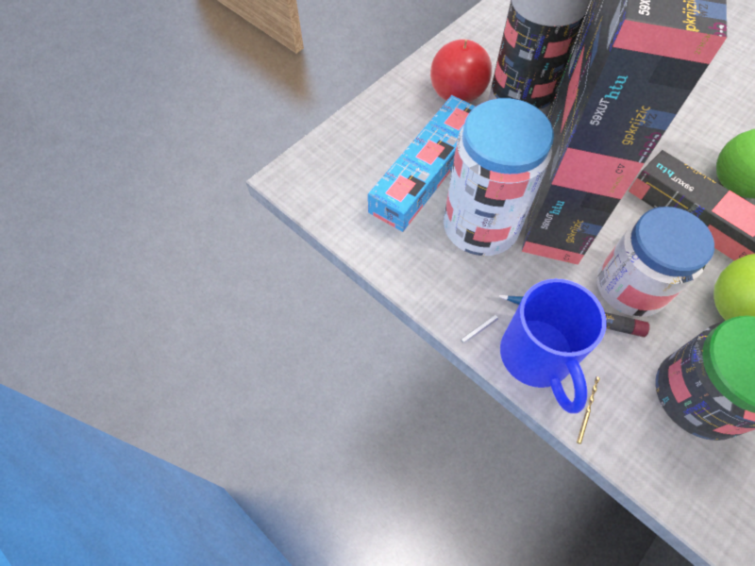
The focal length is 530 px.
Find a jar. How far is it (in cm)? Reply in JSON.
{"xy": [496, 174], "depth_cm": 45.3}
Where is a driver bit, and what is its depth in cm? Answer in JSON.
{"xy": [478, 329], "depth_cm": 52.4}
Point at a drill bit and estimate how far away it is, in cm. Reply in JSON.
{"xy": [587, 412], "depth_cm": 48.6}
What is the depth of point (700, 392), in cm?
43.0
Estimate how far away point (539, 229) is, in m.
0.529
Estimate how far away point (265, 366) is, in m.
1.444
